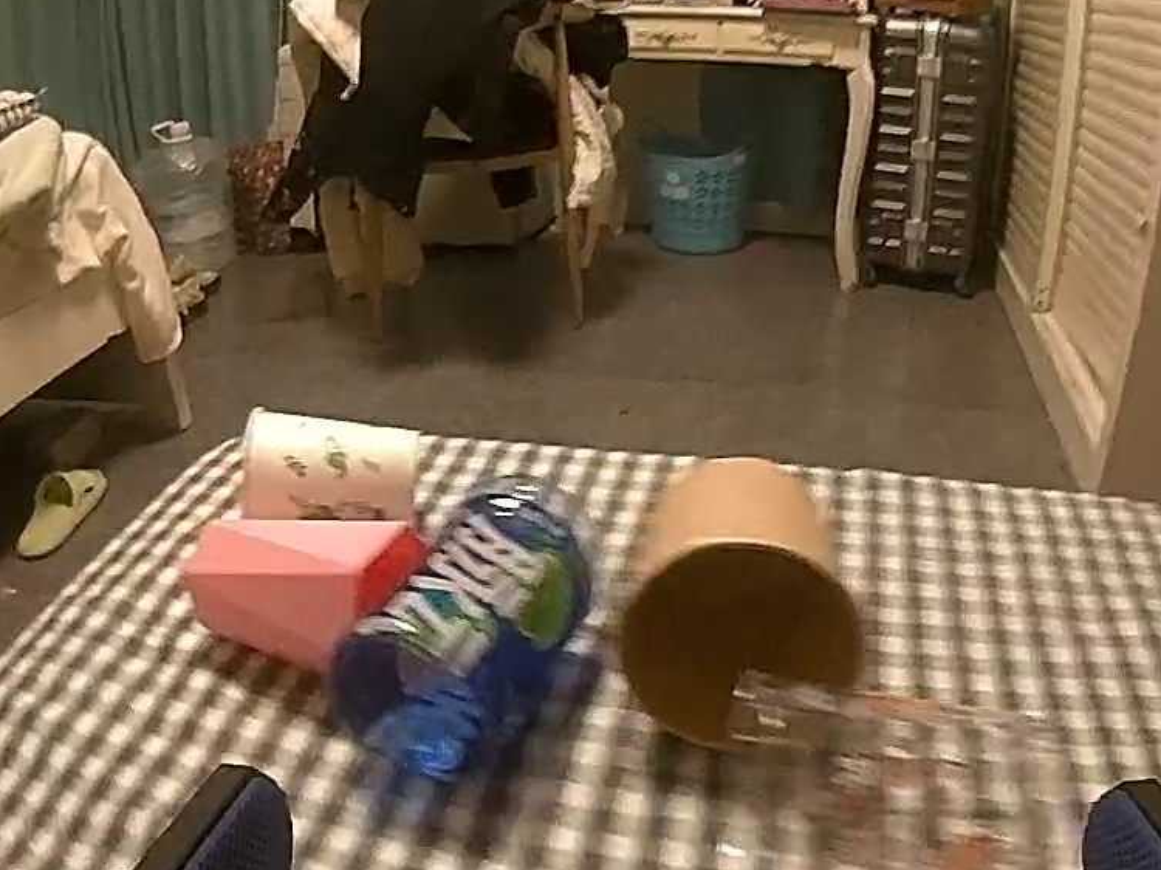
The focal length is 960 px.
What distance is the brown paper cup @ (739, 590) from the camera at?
36.3 cm.
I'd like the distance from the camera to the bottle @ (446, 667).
29.1 cm.
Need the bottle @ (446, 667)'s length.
10.9 cm.
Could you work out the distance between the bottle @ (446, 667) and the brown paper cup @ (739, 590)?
12.1 cm.
